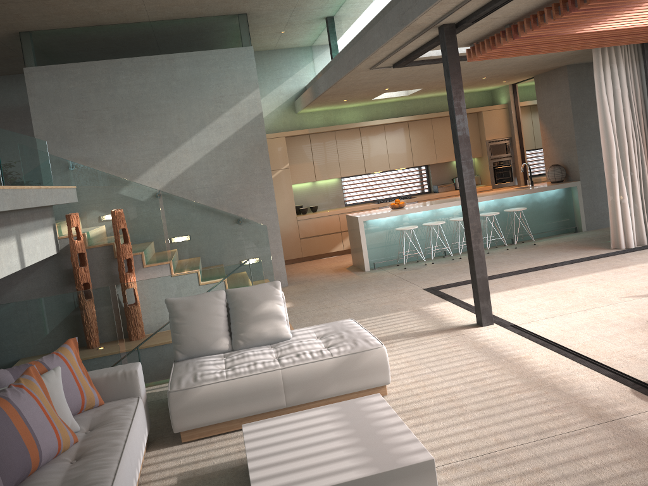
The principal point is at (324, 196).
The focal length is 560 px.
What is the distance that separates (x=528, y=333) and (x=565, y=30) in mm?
2991

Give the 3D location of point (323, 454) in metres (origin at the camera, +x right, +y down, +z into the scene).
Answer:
(-0.01, 1.37, 2.97)

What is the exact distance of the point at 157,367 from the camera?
5.12m

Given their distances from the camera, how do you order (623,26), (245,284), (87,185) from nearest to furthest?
(245,284) < (623,26) < (87,185)

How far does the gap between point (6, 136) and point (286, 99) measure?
22.1 ft

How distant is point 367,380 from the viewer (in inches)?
161

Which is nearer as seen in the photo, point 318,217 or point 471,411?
point 471,411

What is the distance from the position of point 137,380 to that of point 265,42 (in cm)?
803

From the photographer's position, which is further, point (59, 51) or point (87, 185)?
point (59, 51)

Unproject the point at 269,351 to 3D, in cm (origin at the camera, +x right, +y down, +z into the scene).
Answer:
(-43, 121, 436)

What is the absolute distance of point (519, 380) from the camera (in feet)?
13.5

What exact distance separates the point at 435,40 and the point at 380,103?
5889 mm

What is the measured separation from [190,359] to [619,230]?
6.45m

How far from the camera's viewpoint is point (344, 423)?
329 cm

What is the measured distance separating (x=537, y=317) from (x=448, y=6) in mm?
3131

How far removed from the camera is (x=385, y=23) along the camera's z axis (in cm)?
569

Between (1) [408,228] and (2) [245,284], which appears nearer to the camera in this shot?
(2) [245,284]

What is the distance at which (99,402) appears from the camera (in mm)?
3667

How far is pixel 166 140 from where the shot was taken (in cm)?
842

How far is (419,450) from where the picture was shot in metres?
2.86

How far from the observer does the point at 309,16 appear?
9308mm

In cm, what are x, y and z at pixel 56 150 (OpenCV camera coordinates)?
(-388, -65, 811)

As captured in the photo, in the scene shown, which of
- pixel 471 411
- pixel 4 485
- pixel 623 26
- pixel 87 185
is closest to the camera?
pixel 4 485
